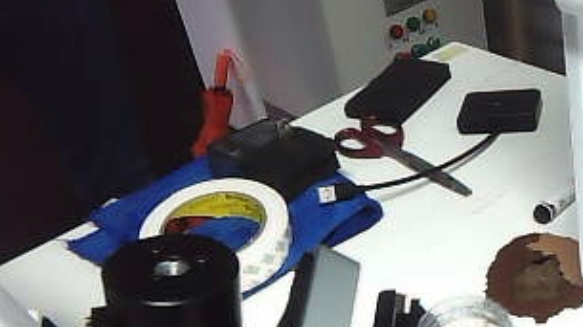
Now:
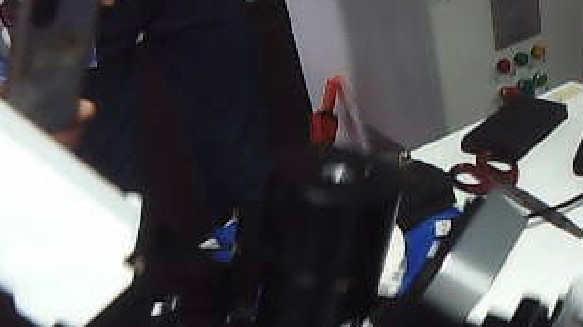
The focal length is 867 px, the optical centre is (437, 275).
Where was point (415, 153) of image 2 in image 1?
[298, 122]
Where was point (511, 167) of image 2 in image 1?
[396, 130]
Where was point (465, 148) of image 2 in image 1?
[349, 113]
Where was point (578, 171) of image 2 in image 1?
[462, 129]
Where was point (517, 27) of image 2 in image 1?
out of view
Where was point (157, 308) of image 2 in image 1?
moved
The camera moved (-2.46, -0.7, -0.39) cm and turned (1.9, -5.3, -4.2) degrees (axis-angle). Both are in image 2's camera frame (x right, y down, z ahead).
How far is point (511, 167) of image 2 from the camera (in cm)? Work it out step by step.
Same point in image 1: (396, 130)
Lens distortion: small
Corrected for the turn = (396, 130) rotated by (-1.9, 5.3, 4.2) degrees = (486, 160)
Shift in x = 486 − 511 = -25 px
Pixels from centre = 486 − 437 = 49 px
Depth = (focal length × move right − pixels from centre × move ahead) / shift = (867 × (-2.46) − 49 × (-0.39)) / (-25) = (-2132.82 − (-19.11)) / (-25) = -2113.71 / (-25) = 84.5 cm
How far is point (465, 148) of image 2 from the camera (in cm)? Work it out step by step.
Same point in image 1: (349, 113)
Lens distortion: small
Corrected for the turn = (349, 113) rotated by (-1.9, 5.3, 4.2) degrees = (441, 140)
Shift in x = 441 − 465 = -24 px
Pixels from centre = 441 − 437 = 4 px
Depth = (focal length × move right − pixels from centre × move ahead) / shift = (867 × (-2.46) − 4 × (-0.39)) / (-24) = (-2132.82 − (-1.56)) / (-24) = -2131.26 / (-24) = 88.8 cm
